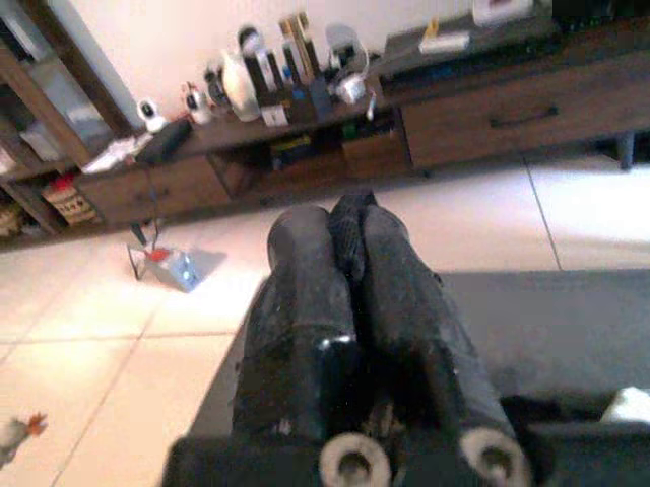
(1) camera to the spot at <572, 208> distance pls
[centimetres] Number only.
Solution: 102.2
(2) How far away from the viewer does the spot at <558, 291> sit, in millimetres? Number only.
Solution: 451
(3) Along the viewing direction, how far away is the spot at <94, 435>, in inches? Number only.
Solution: 40.5
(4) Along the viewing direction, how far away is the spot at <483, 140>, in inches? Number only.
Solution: 40.0
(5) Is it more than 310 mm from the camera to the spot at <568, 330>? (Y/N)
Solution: Y
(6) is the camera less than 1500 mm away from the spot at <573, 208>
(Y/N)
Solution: Y
